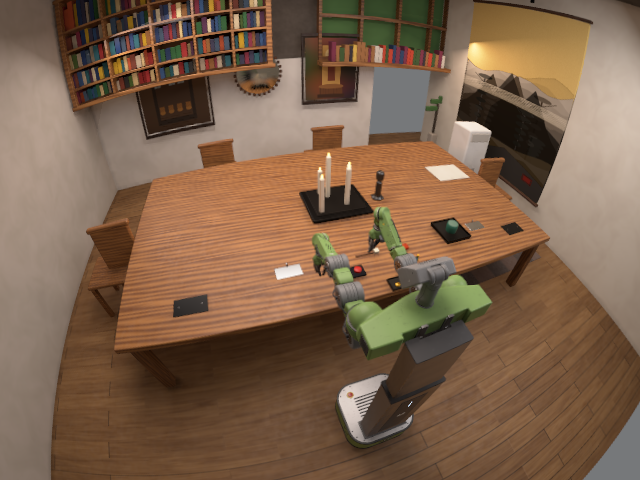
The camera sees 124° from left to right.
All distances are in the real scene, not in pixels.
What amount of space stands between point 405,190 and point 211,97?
315.1 cm

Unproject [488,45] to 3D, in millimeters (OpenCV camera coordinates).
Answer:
(2480, -2863, 3193)

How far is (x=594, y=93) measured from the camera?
2.029 meters

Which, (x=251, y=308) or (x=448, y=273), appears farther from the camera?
(x=251, y=308)

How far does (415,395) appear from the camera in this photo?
1.107m

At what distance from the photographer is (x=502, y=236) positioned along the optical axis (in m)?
2.275

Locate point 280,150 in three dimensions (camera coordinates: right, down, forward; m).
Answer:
(-0.678, -1.535, 4.885)

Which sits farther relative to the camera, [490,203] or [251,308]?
[490,203]

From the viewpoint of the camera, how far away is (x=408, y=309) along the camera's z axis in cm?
94.8

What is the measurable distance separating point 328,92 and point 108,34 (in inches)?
134.55

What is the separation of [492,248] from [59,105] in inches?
196.04

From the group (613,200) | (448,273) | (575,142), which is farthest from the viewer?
(575,142)

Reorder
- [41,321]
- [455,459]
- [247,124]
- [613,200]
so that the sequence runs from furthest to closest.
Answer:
[247,124], [613,200], [41,321], [455,459]

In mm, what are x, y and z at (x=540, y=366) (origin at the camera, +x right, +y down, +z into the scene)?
(2044, 1173, 2030)

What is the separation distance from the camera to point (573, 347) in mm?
2111

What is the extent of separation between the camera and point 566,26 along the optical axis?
1.915m

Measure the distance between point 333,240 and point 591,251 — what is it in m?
3.292

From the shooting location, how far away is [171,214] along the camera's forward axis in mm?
2465

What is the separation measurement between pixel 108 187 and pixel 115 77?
6.190 feet

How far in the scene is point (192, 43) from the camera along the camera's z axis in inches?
114.22

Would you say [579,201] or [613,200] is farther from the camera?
[579,201]

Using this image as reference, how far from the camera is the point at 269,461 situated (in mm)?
1607

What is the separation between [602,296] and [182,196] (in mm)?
5015
